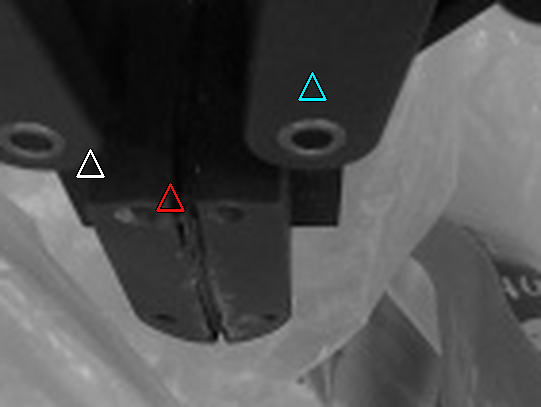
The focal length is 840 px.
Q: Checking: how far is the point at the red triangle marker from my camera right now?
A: It's 8.2 centimetres away.
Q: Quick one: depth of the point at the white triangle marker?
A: It's roughly 8.3 centimetres from the lens.
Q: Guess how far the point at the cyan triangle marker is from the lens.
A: The point at the cyan triangle marker sits about 6.8 centimetres away.
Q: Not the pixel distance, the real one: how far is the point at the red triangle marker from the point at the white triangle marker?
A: Around 0.9 centimetres, point to point.
